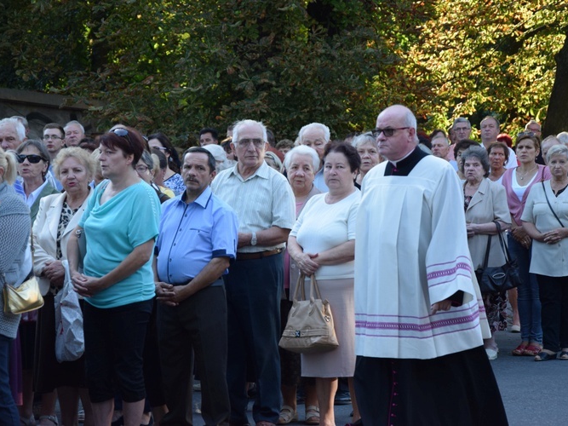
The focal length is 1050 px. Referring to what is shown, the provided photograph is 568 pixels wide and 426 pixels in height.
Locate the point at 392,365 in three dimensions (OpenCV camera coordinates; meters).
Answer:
(0.68, 0.95, 6.53)

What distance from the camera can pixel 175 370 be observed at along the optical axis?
24.3ft

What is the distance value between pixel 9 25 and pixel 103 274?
12961 millimetres

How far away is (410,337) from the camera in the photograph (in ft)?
20.8

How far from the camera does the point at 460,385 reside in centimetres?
646

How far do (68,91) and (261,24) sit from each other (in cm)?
389

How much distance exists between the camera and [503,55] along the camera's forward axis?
26129mm

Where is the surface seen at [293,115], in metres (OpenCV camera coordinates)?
(0.13, -1.36, 14.55)

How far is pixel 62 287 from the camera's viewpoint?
7.58 metres

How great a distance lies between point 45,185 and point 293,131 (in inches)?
262

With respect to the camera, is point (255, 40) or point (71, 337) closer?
point (71, 337)

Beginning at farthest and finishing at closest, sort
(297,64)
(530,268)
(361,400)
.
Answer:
(297,64) > (530,268) > (361,400)

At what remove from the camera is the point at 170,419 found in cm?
741

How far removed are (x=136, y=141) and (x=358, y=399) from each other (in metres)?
2.24

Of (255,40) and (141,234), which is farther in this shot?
(255,40)

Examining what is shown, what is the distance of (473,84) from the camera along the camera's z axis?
2556 centimetres

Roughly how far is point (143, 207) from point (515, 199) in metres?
6.26

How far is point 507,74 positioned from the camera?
1017 inches

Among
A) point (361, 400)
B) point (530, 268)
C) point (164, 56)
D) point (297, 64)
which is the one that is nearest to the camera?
point (361, 400)

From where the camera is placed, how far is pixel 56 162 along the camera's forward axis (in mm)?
7691

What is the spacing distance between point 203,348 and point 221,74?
26.5 feet

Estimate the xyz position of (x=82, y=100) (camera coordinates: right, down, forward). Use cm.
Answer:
(-313, -174, 1624)

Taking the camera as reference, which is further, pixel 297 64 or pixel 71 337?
pixel 297 64
